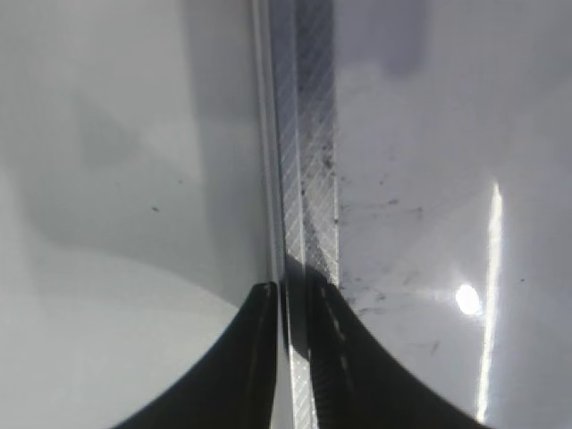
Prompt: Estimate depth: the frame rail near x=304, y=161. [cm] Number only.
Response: 10.8

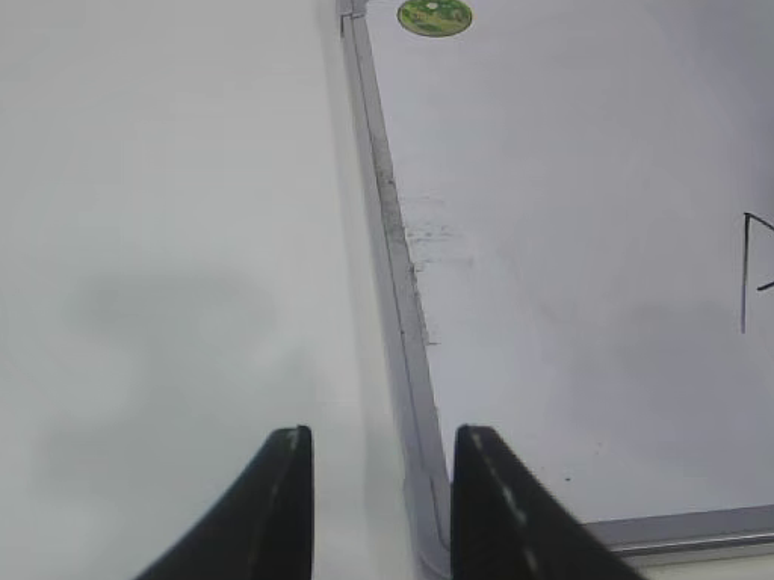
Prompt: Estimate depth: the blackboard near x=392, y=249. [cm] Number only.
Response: 40.5

